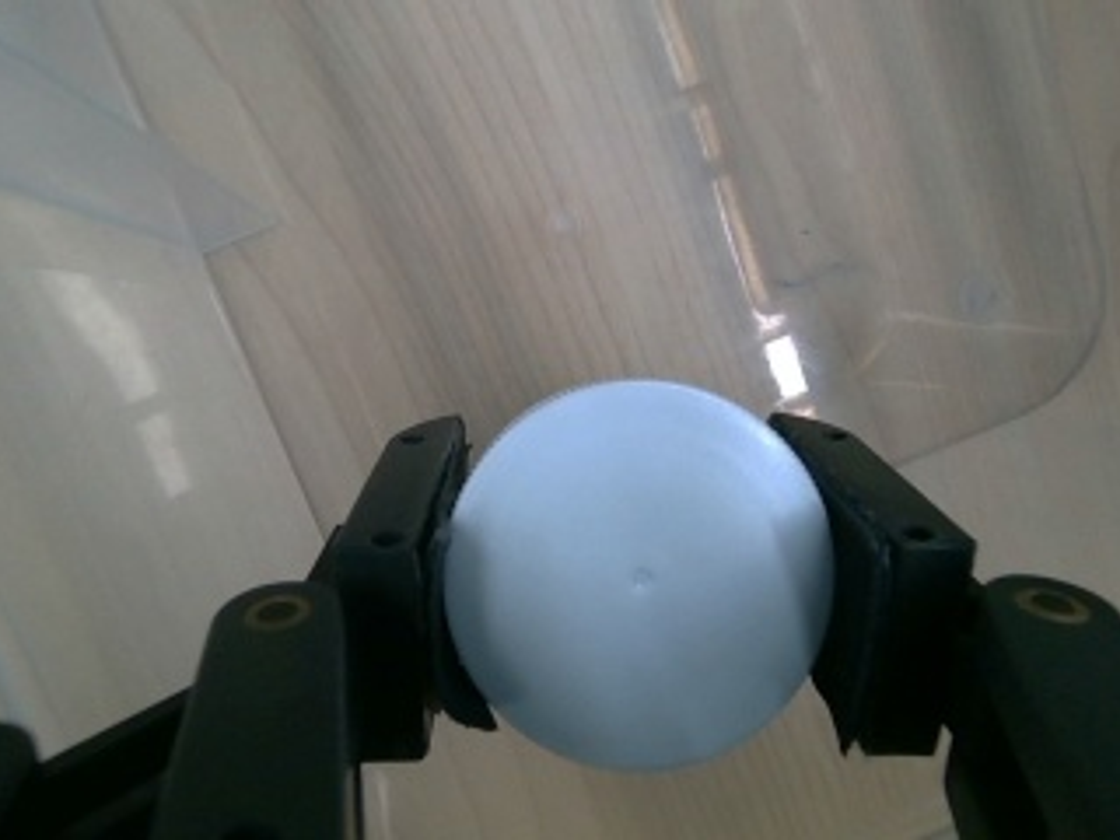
please estimate depth for the white ball
78 millimetres
Could you tell me whether the white ball would fit into a gap 17 millimetres wide?
No
